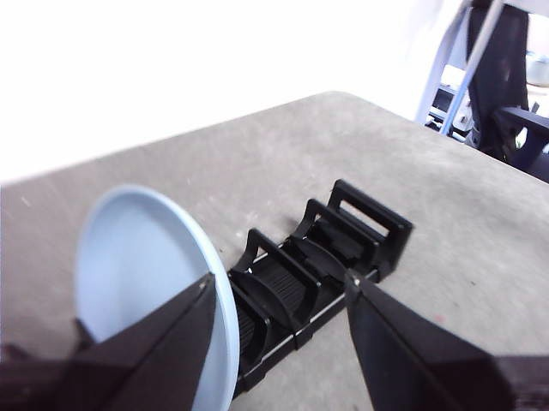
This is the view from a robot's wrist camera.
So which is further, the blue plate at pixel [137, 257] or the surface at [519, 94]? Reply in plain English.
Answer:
Out of the blue plate at pixel [137, 257] and the surface at [519, 94], the one further from the camera is the surface at [519, 94].
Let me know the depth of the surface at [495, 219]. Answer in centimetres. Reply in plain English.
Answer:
The camera is separated from the surface at [495, 219] by 62 centimetres.
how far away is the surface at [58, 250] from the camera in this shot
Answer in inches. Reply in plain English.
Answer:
From the lens, the surface at [58, 250] is about 18 inches away.
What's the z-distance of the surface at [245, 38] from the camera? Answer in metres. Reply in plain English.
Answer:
The surface at [245, 38] is at a depth of 0.70 metres.
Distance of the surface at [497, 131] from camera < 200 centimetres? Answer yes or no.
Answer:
yes
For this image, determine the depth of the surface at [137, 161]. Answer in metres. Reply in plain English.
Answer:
From the lens, the surface at [137, 161] is about 0.62 metres away.
